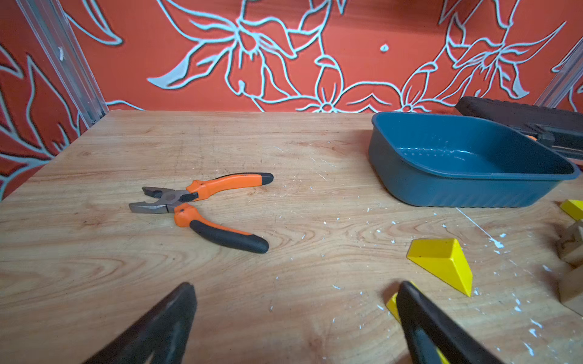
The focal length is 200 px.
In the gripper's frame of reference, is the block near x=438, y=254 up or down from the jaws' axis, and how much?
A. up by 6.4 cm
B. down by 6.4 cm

B. down by 6.4 cm

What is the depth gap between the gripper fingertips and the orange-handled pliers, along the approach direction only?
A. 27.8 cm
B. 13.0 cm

B. 13.0 cm

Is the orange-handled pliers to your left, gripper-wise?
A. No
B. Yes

B. Yes

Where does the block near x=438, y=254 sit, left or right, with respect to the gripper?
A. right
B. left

A. right

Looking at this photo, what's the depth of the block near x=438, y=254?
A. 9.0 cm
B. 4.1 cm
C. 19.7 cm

C. 19.7 cm

